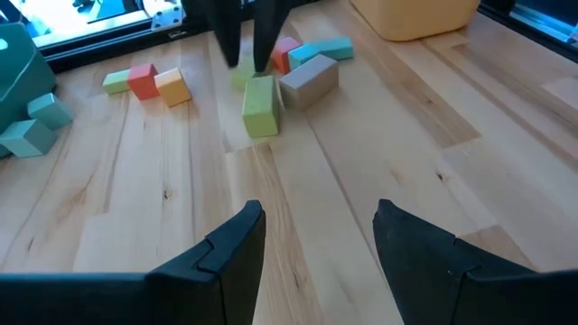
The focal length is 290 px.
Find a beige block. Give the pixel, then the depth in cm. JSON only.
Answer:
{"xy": [308, 81], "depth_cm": 29.9}

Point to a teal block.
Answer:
(327, 48)

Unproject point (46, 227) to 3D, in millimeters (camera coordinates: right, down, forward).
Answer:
(-219, 56, 258)

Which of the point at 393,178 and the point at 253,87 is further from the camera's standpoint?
the point at 253,87

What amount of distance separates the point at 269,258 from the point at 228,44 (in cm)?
17.6

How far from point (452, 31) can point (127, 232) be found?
0.429m

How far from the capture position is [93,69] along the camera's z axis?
1.483ft

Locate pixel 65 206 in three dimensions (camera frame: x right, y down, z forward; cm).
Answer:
(-21.2, 3.9, 27.2)

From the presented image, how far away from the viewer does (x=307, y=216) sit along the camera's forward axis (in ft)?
0.741

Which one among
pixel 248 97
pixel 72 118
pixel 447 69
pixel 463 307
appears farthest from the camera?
pixel 72 118

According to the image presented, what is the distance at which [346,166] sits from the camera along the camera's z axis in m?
0.252

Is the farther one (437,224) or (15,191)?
(15,191)

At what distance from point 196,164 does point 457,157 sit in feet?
0.763

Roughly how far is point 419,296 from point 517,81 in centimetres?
31.1

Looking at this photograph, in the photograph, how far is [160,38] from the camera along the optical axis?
1.537 ft

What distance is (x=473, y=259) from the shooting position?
6.3 centimetres

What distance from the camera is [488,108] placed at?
271 mm

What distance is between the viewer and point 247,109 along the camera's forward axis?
0.278 metres

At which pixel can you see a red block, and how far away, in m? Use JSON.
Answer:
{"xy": [284, 54], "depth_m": 0.337}

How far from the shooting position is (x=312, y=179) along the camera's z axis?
0.248m
